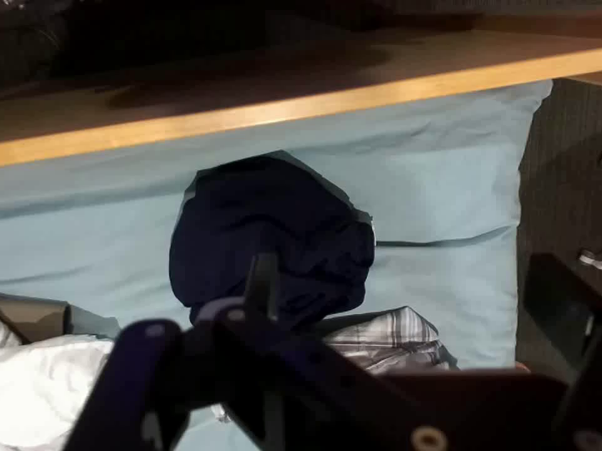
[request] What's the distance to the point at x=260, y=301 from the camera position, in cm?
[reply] ~12.7 centimeters
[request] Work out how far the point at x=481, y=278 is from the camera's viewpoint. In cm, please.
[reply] ~63.8 centimeters
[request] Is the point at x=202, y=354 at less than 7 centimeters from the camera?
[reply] no
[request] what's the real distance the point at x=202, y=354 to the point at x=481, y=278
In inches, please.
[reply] ~23.5 inches
